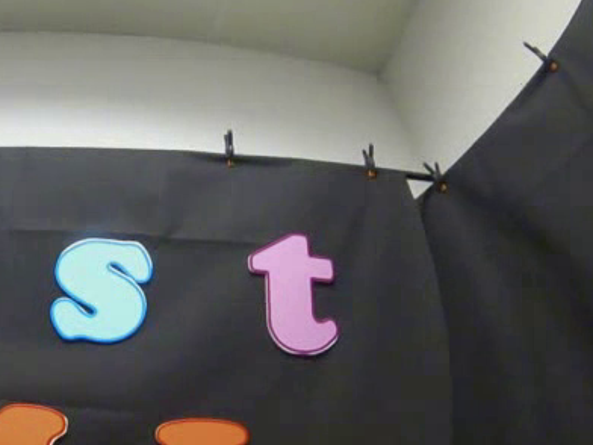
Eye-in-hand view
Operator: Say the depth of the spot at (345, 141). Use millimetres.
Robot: About 2408mm.
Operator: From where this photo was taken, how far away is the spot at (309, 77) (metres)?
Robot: About 2.632m.
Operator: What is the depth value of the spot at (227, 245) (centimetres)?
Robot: About 90.9cm.
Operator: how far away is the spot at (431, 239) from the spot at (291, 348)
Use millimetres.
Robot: About 461mm.
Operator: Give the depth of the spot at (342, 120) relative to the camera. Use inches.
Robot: About 98.6in.
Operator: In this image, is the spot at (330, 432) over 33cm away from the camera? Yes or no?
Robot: Yes.
